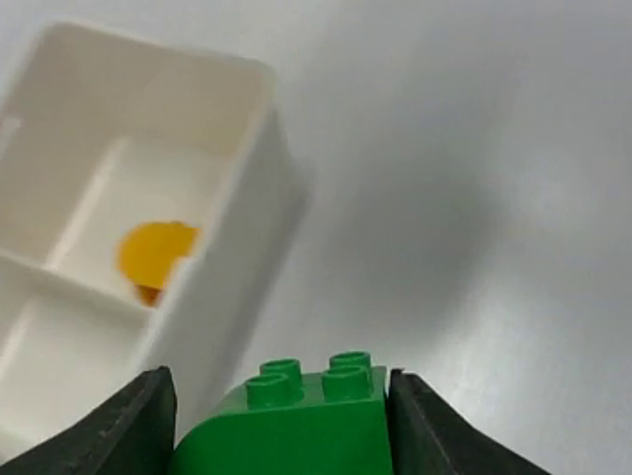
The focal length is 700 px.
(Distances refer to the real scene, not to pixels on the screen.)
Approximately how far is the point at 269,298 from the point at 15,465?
0.286m

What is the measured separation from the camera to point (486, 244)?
0.366 m

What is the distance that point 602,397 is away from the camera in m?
0.326

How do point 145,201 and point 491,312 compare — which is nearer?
point 491,312

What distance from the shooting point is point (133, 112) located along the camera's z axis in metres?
0.411

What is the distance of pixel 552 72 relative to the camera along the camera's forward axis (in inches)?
15.63

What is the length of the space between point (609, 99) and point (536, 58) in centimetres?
4.7

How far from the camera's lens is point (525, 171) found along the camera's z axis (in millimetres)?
378

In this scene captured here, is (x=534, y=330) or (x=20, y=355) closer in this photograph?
(x=534, y=330)

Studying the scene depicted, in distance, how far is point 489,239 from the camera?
367mm

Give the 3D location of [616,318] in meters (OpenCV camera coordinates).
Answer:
(0.147, 0.039, 0.339)

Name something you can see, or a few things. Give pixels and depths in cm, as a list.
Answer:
- green brick (280, 434): 13.1 cm

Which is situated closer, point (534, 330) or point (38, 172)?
point (534, 330)

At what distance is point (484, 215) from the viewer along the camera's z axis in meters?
0.372

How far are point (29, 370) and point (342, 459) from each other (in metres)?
0.306

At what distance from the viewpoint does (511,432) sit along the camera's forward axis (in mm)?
328

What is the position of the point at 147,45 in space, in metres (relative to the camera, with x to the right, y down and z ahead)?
(-0.080, -0.091, 0.343)

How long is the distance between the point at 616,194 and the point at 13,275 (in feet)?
1.076
